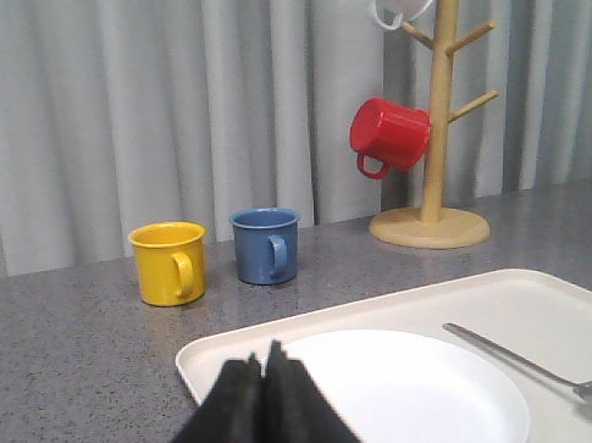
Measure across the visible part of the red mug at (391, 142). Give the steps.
True span: about 9.2 cm
Edges: (351, 130), (423, 152)
Span in the image = sqrt((423 - 351)^2 + (152 - 130)^2) = 75 px
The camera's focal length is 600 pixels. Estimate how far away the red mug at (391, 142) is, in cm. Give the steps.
Depth = focal length * true span / span in the image = 600 * 9.2 / 75 = 73.6 cm
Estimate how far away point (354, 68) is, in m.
0.80
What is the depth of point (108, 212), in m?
0.75
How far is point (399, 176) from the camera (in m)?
0.89
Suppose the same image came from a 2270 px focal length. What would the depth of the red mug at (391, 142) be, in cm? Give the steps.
Depth = focal length * true span / span in the image = 2270 * 9.2 / 75 = 278.5 cm
